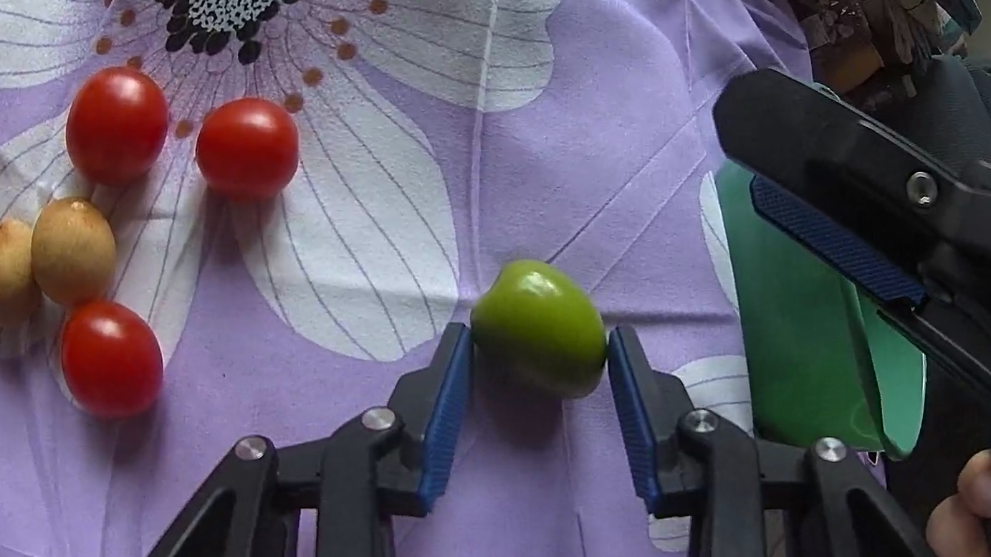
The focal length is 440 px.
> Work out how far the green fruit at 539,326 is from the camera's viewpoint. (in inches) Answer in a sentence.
The range from the camera to the green fruit at 539,326 is 4.3 inches.
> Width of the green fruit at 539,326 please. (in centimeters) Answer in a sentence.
To fit around the green fruit at 539,326, the fingers should spread 3.8 centimeters.
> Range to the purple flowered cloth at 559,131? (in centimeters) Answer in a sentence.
The camera is separated from the purple flowered cloth at 559,131 by 15.7 centimeters.
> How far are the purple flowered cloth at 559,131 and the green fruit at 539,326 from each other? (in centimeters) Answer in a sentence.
From the purple flowered cloth at 559,131 to the green fruit at 539,326 it is 7.7 centimeters.
